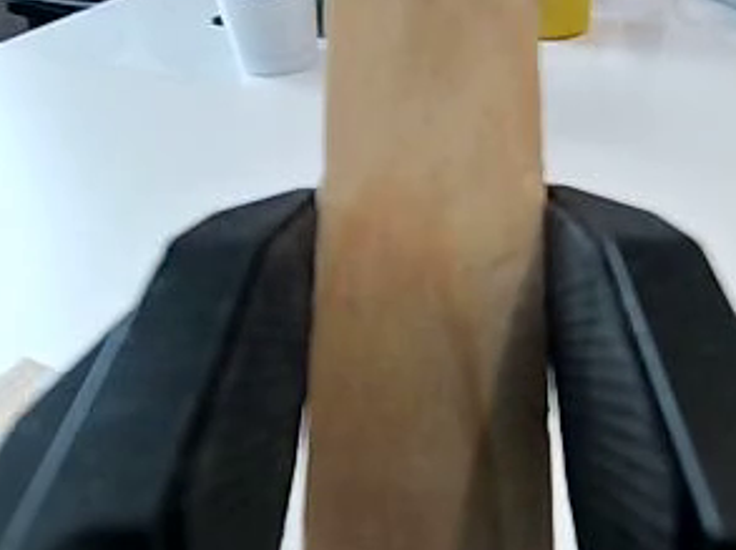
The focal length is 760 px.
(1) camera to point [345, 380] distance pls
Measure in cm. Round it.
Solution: I'd estimate 9 cm.
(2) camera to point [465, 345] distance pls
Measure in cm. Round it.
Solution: I'd estimate 9 cm.
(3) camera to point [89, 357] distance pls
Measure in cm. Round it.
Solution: I'd estimate 7 cm.
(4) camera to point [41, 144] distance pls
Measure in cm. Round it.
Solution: I'd estimate 54 cm.
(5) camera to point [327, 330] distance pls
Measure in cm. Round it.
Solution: I'd estimate 9 cm.
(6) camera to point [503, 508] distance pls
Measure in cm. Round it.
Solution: I'd estimate 8 cm.
